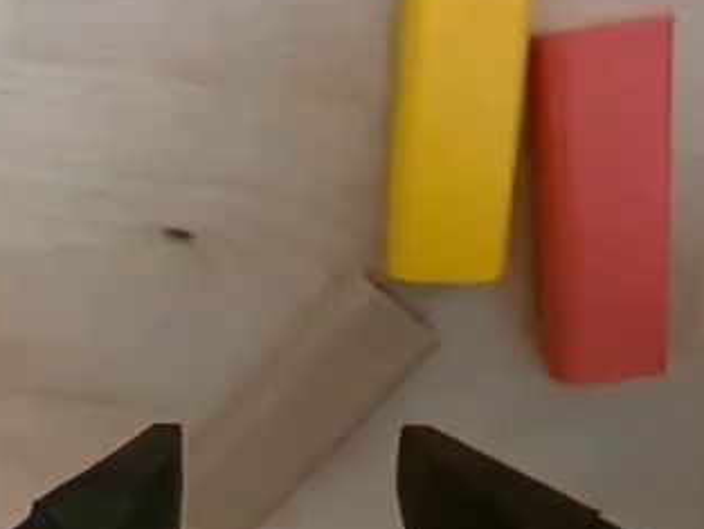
For this image, determine the depth of the red block at x=603, y=199.
approximately 0.159 metres

Is the yellow block at x=462, y=97 less than 0.3 metres out from the lens? (yes/no)
yes

Need to know if the spot at pixel x=95, y=32 is further from the camera than the tan block at x=307, y=404. (yes/no)
no

How far does the spot at pixel x=423, y=442 lie from the point of view of this shot?
approximately 0.100 metres

Would you say the spot at pixel x=502, y=363 lies more than 0.4 metres from where the camera is? (yes/no)
no

Distance of the spot at pixel x=378, y=422 from the lens?
approximately 0.180 metres

How far does the spot at pixel x=230, y=16 lie from the point of view of this shot?
approximately 0.154 metres

